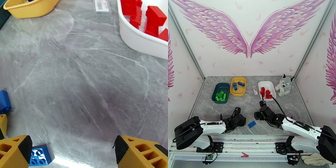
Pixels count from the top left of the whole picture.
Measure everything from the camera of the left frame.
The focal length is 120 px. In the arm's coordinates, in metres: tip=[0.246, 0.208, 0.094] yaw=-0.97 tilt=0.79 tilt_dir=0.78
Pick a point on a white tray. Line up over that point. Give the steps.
White tray: at (146, 45)
Spot straight below the gripper: (83, 132)
Error right in the picture: about 0.115 m
Error up in the picture: about 0.127 m
Picture right, in the arm's axes = (cos(yaw), sin(yaw)) = (cos(-0.97), sin(-0.97)) = (0.565, -0.825)
Picture up, in the arm's axes = (-sin(yaw), cos(yaw)) = (0.825, 0.565)
Move = error right * picture right + error up * picture up = 0.115 * (0.565, -0.825) + 0.127 * (0.825, 0.565) = (0.170, -0.023) m
Goal = tip + move = (0.246, 0.208) + (0.170, -0.023) = (0.416, 0.185) m
Length of the move = sqrt(0.170^2 + (-0.023)^2) = 0.172 m
Lined up before the move (within 0.02 m)? 0.172 >= 0.02, so no
